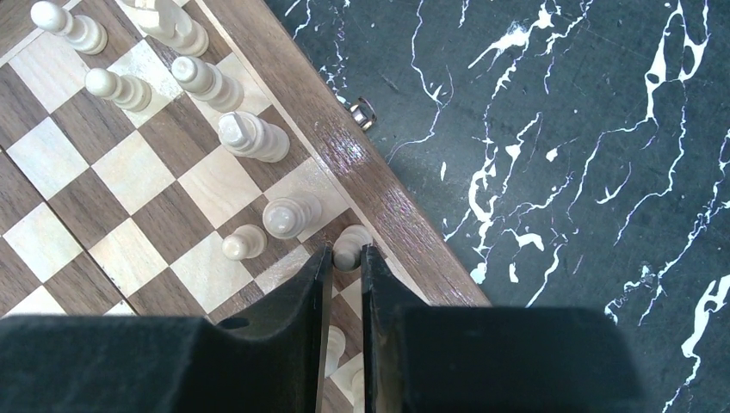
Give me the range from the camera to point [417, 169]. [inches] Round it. 8 in
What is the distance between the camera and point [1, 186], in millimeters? 181 mm
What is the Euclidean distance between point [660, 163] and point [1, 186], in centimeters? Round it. 34 cm
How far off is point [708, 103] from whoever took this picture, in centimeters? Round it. 20 cm
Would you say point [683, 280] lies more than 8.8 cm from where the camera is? Yep
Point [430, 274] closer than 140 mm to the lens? Nope
